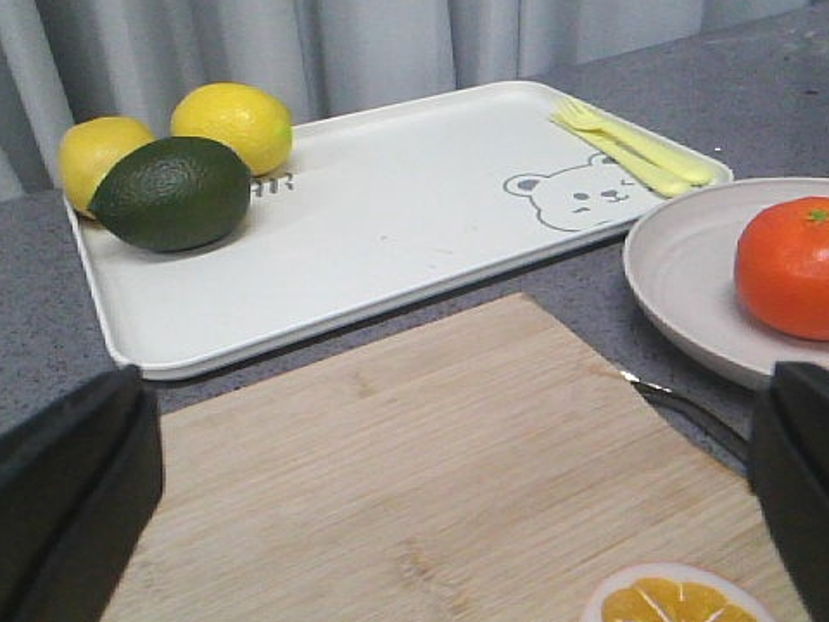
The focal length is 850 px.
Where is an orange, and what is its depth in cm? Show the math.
Pixel: (819, 260)
Endpoints: (818, 197), (818, 339)
Size in the image = 339 − 197 = 142 px
Actual size ≈ 6.6 cm
Depth = focal length × actual size / size in the image = 850 × 6.6 / 142 = 39.5 cm
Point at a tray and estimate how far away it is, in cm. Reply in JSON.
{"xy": [401, 204], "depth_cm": 52.7}
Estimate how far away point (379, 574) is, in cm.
27.0
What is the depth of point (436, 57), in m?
0.692
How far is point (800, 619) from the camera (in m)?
0.252
